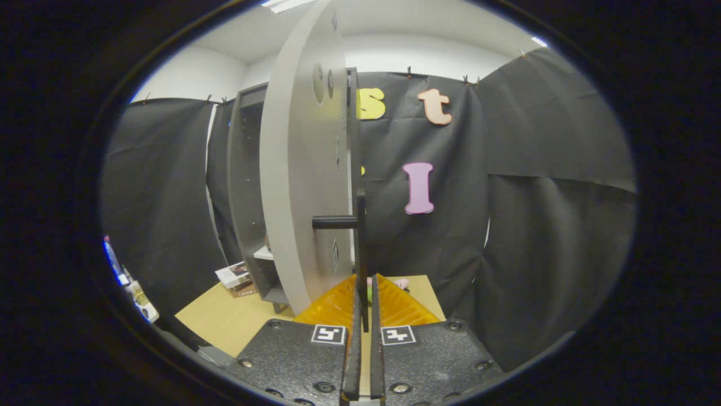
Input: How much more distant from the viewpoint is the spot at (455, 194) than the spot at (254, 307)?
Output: 27.6 cm
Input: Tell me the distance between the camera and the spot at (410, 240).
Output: 93.0 cm
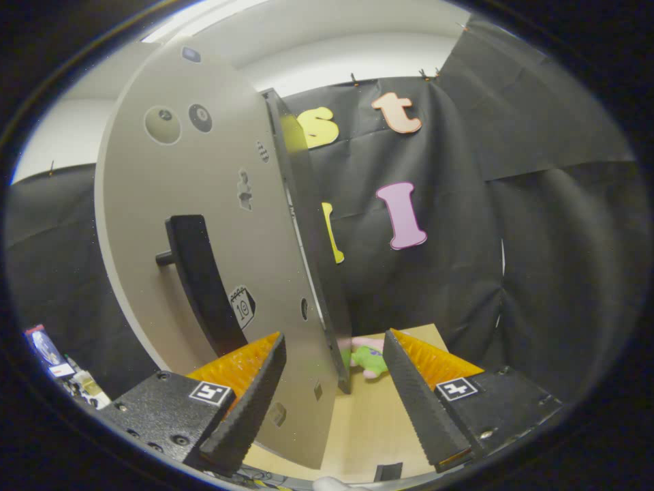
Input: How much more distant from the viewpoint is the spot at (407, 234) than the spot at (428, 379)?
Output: 74.4 cm
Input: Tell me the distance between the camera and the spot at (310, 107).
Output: 85.8 cm
